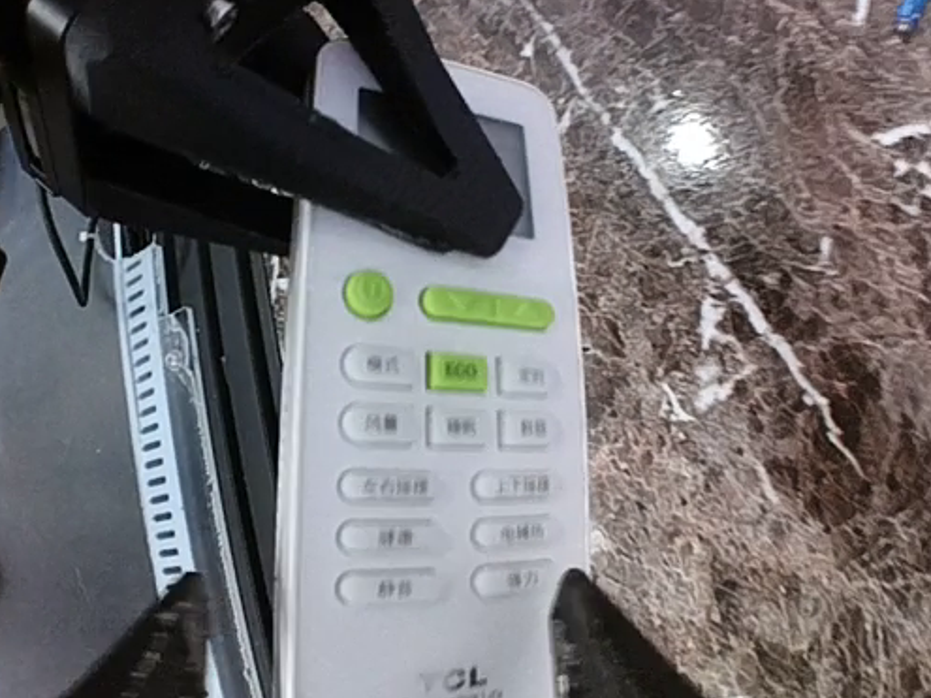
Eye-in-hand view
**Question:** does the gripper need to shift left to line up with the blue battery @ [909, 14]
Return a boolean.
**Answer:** False

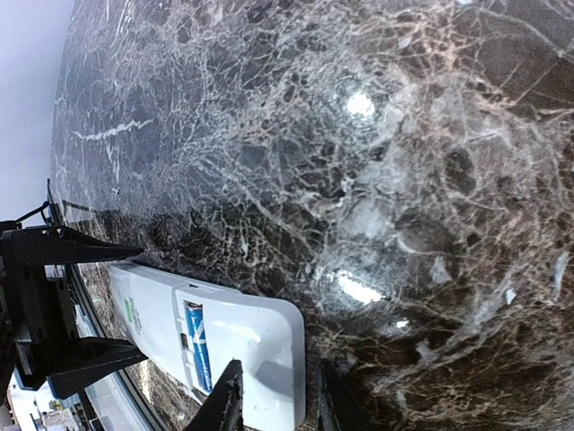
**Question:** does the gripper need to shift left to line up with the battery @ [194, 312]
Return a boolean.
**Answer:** True

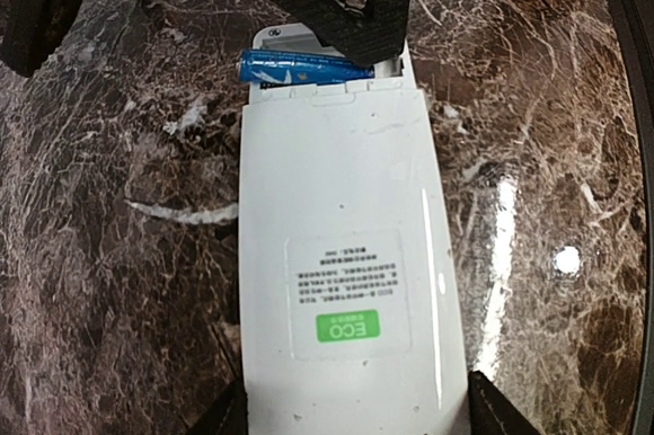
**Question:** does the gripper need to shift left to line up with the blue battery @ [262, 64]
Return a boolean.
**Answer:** True

